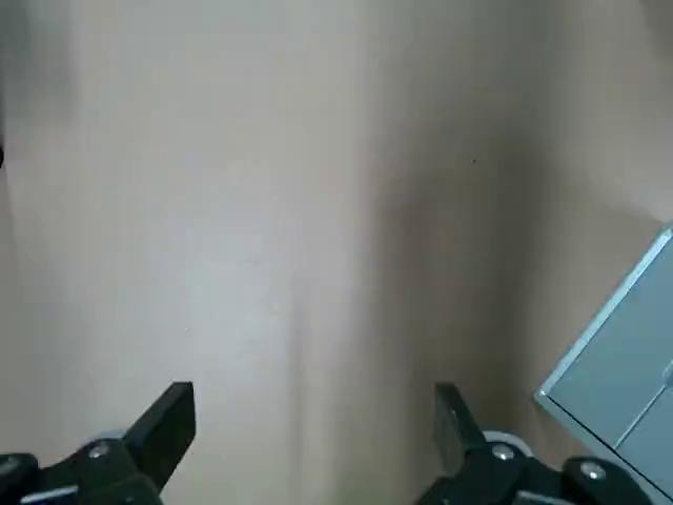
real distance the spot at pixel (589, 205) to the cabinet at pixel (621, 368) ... 245 millimeters
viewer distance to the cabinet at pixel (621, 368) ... 561 millimeters
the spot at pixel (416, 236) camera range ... 622 millimeters
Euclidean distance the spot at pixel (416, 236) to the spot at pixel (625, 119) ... 362 millimeters
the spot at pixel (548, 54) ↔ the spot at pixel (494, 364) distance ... 480 millimeters
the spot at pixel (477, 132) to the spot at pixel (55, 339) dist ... 712 millimeters
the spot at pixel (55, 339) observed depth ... 617 millimeters
